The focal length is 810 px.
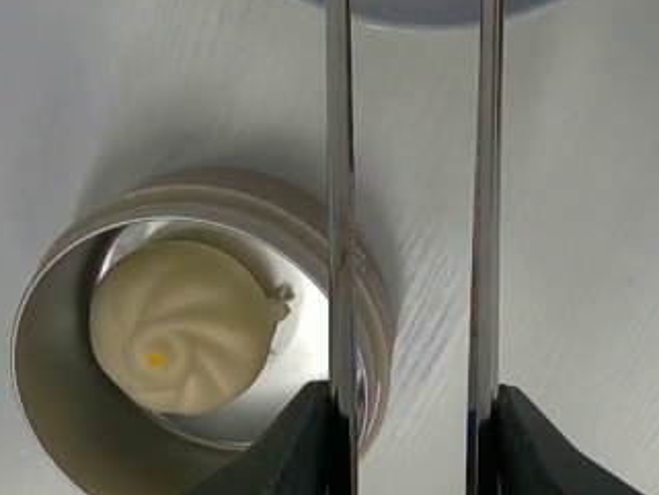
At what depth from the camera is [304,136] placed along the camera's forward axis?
270 millimetres

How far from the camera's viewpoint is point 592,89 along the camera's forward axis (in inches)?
9.86

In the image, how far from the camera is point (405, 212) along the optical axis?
0.894 feet

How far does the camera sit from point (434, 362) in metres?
0.29

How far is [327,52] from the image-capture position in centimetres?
25.1

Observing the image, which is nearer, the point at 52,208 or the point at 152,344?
the point at 152,344

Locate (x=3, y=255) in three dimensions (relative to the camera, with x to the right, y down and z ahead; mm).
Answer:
(-115, 3, 301)

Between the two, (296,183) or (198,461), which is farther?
(198,461)

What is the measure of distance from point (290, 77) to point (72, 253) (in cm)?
8.8

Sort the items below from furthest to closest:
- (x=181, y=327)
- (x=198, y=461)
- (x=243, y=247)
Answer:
(x=198, y=461) → (x=243, y=247) → (x=181, y=327)

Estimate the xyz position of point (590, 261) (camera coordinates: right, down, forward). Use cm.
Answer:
(8.9, 0.5, 26.7)

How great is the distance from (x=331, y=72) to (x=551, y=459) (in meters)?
0.18

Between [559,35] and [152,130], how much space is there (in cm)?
13.6

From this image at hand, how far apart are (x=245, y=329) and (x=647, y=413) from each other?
14.8 cm

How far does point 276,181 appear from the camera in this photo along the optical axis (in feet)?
0.86

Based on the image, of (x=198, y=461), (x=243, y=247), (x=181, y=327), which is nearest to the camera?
(x=181, y=327)

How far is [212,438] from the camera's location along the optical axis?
0.30 meters

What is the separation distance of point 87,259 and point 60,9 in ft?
0.26

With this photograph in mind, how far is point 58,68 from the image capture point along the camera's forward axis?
0.28 meters

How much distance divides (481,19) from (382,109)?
5.2cm

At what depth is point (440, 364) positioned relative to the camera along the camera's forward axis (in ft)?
0.94

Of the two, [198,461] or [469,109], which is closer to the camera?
[469,109]

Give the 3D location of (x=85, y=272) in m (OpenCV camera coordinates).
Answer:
(-0.079, 0.009, 0.275)
